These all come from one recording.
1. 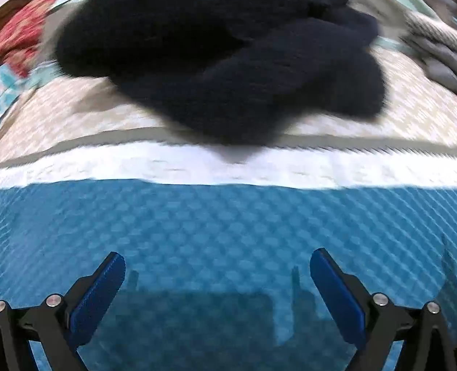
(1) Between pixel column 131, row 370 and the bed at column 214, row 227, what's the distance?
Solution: 0.124 m
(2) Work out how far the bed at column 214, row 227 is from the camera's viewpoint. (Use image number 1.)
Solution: 0.158 m
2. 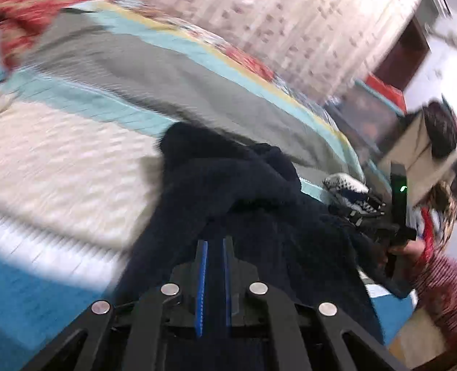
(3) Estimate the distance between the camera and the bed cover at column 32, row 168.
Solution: 0.232 m
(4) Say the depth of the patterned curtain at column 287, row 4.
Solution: 0.986 m
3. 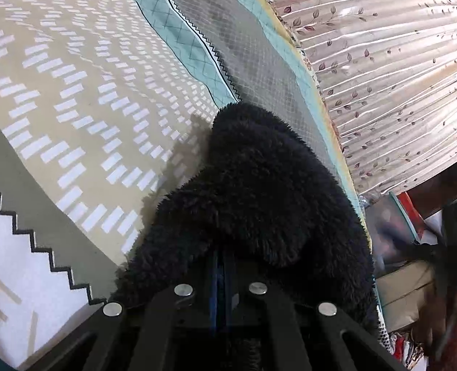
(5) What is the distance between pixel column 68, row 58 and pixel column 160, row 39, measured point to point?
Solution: 0.195 m
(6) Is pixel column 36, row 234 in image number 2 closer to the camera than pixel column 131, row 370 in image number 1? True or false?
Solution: False
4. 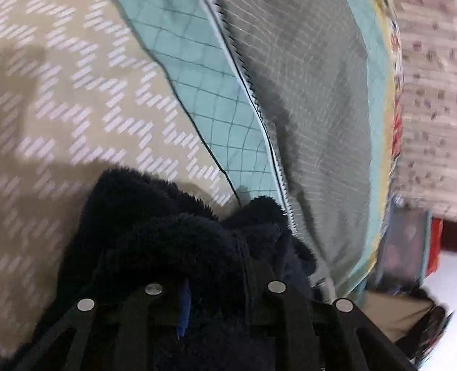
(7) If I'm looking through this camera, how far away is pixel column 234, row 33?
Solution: 0.194 m
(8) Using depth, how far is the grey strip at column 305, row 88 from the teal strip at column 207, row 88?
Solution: 0.149 m
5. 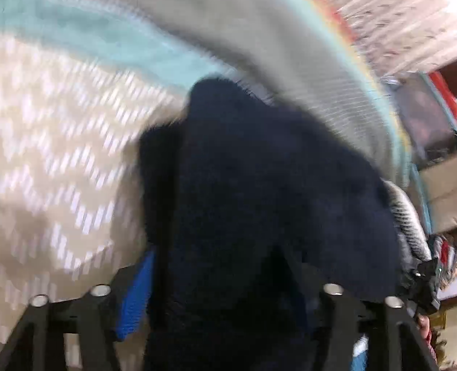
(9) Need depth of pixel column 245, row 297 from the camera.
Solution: 0.106 m
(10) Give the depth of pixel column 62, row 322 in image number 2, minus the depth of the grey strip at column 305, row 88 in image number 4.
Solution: -0.127 m
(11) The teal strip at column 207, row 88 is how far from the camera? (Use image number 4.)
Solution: 0.194 m
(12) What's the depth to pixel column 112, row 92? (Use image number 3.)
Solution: 0.124 m
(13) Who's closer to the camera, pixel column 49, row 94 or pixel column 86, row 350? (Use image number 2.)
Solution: Pixel column 86, row 350
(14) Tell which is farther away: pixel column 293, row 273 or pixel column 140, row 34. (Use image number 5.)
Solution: Pixel column 140, row 34
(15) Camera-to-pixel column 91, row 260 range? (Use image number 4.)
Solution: 0.116 m
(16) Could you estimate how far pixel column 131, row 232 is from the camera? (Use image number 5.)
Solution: 0.143 m
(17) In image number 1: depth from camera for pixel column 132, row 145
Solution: 0.211 m
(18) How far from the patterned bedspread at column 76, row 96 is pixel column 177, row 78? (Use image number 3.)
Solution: 0.160 m
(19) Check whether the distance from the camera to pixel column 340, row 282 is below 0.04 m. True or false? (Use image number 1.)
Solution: False
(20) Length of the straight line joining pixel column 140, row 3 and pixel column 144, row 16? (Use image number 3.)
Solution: 0.036 m
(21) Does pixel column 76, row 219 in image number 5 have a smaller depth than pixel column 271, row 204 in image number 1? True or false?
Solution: True
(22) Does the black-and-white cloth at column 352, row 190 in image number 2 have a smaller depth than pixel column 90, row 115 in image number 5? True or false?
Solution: False
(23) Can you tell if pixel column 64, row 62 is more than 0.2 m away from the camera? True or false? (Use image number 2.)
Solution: True
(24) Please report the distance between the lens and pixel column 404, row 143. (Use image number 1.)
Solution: 0.190 m
